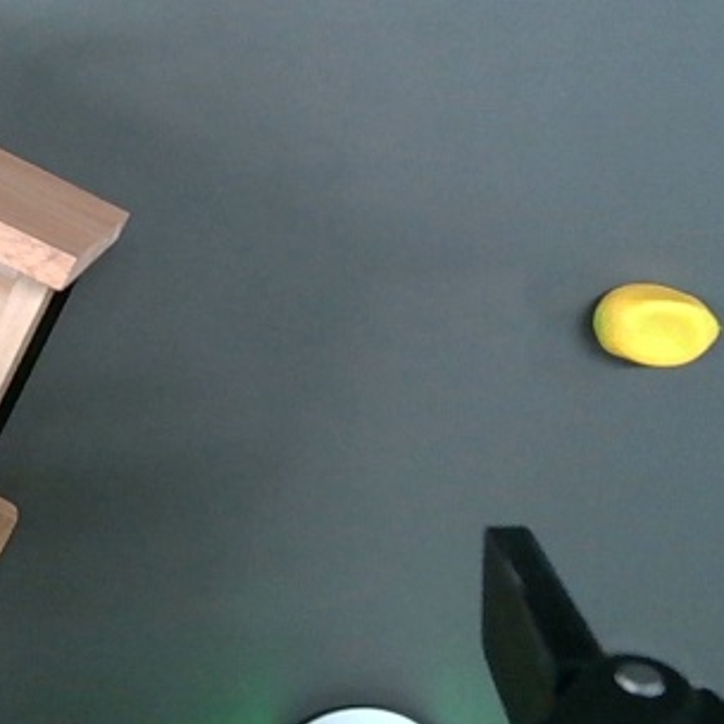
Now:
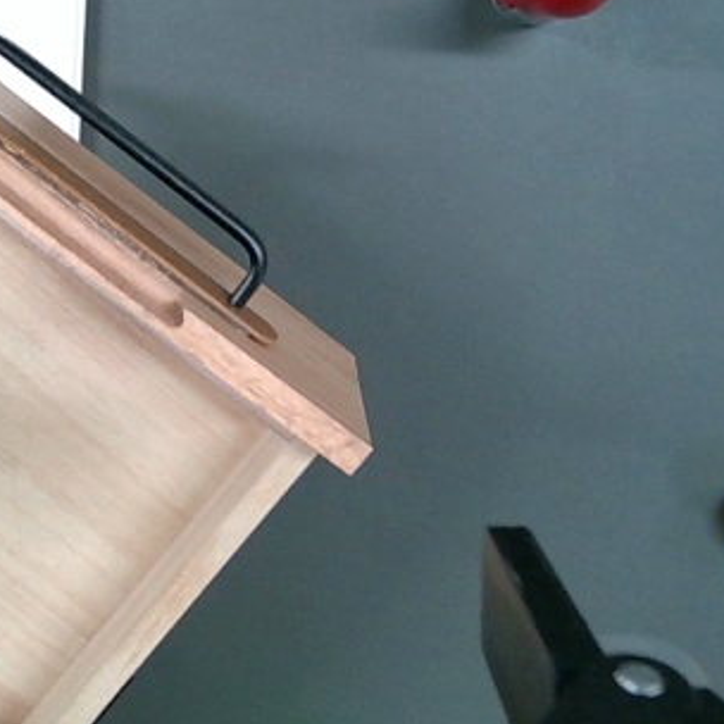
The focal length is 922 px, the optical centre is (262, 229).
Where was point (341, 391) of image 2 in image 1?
[82, 231]
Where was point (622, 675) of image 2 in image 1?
on the gripper
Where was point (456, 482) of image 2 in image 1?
[315, 348]
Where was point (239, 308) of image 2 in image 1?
out of view
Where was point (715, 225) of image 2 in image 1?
[512, 34]
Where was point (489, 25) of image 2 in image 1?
out of view
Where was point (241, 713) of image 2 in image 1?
[158, 626]
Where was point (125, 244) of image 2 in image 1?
out of view
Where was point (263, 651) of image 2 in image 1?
[164, 559]
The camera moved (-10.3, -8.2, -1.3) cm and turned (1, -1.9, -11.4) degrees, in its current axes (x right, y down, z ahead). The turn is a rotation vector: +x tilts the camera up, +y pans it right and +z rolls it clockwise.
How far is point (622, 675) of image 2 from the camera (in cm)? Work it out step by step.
Match in image 1: it moves with the camera, so can't triangulate
Depth by eye: about 10.2 cm
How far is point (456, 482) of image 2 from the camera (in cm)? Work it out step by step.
Match in image 1: (315, 348)
Lens distortion: small
Corrected for the turn = (315, 348) rotated by (-1, 1.9, 11.4) degrees = (319, 376)
Disparity in x = 319 - 456 = -137 px
Pixels from centre = 319 - 262 = 57 px
Depth = (focal length * move right - pixels from centre * move ahead) / disparity = (922 * (-10.3) - 57 * (-1.3)) / (-137) = (-9496.6 - (-74.1)) / (-137) = -9422.5 / (-137) = 68.8 cm
